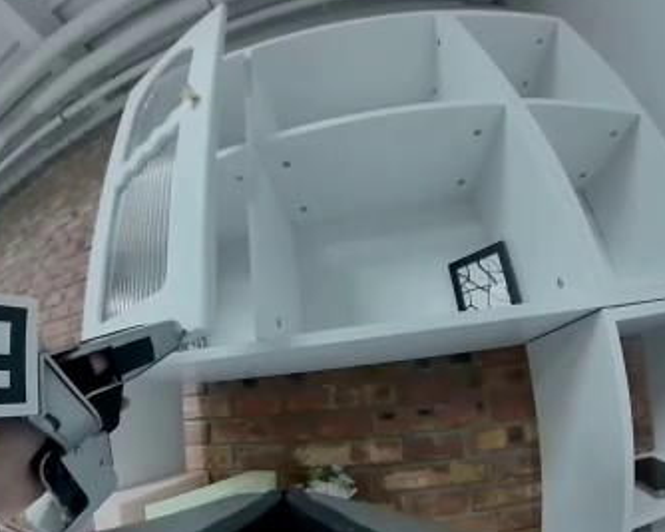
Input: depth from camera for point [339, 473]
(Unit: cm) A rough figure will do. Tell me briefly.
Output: In camera coordinates, point [339, 473] has a depth of 48 centimeters.
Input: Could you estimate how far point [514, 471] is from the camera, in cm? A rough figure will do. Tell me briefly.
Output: The distance between the lens and point [514, 471] is 46 centimeters.
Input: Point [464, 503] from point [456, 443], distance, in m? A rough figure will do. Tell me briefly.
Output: The distance of point [464, 503] from point [456, 443] is about 0.12 meters.
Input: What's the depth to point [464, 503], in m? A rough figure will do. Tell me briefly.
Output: The z-distance from the camera to point [464, 503] is 0.44 meters.
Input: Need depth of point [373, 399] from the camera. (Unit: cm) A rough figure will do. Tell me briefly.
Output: Point [373, 399] has a depth from the camera of 55 centimeters.
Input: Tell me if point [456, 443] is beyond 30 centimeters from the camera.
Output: Yes.
